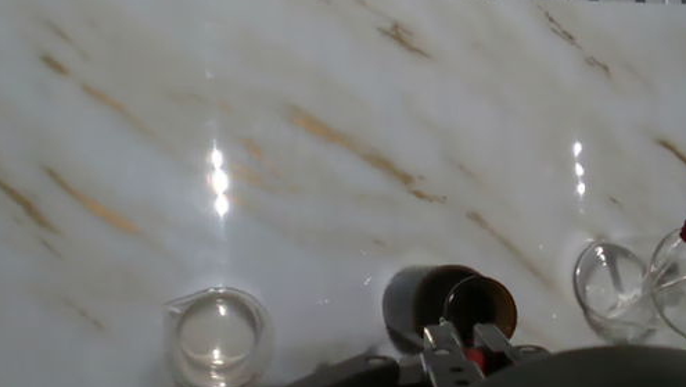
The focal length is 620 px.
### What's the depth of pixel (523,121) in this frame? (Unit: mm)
Roughly 478 millimetres

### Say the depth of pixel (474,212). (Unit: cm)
Roughly 46.1 centimetres

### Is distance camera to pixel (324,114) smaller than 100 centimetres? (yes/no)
Yes

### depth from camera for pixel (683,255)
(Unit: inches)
Roughly 17.9 inches

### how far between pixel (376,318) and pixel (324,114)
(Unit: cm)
Roughly 14.8 centimetres

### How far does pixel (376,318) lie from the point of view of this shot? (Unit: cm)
Roughly 43.6 centimetres

